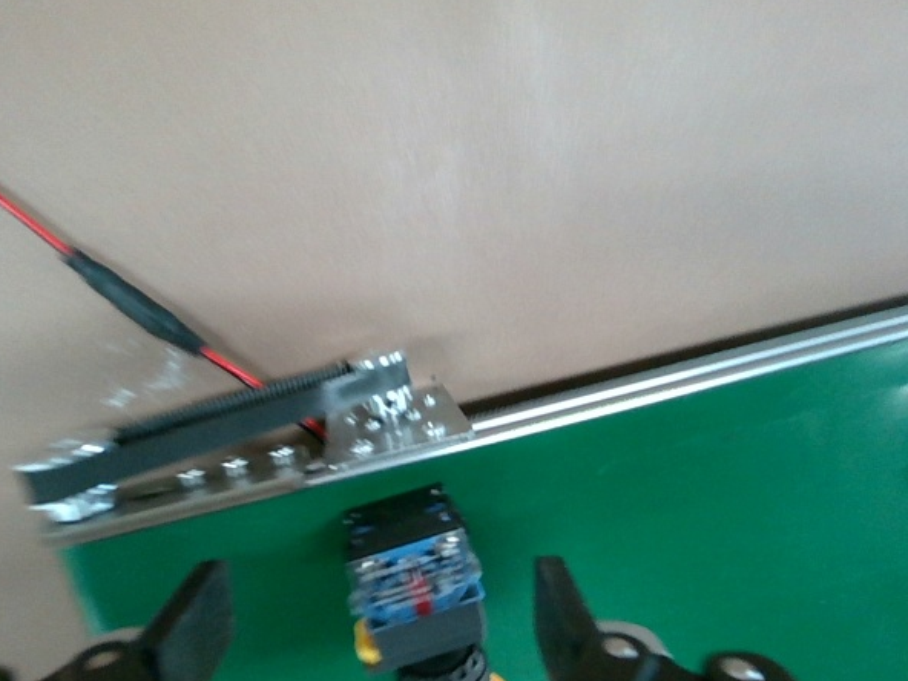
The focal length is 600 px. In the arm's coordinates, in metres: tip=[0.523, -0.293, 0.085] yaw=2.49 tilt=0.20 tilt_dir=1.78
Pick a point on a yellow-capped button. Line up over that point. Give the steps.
Yellow-capped button: pixel (413, 585)
Where the gripper would land: (384, 578)
Gap right in the picture ~ 0.007 m
Gap up in the picture ~ -0.001 m
Picture right, in the arm's axes = (cos(yaw), sin(yaw)) = (cos(2.49), sin(2.49)) = (-0.795, 0.606)
Picture up, in the arm's axes = (-sin(yaw), cos(yaw)) = (-0.606, -0.795)
Move = gap right * picture right + gap up * picture up = 0.007 * (-0.795, 0.606) + (-0.001) * (-0.606, -0.795) = (-0.005, 0.005) m
Target = tip + move = (0.523, -0.293) + (-0.005, 0.005) = (0.518, -0.288) m
Distance to move = sqrt((-0.005)**2 + 0.005**2) = 0.007 m
Lined up to begin with (within 0.02 m)? 0.007 < 0.02, so yes
